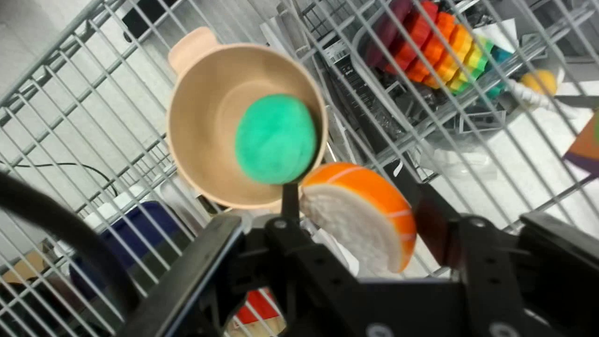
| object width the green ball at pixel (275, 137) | 6.2 cm |
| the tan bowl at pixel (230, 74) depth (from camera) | 26.5 cm |
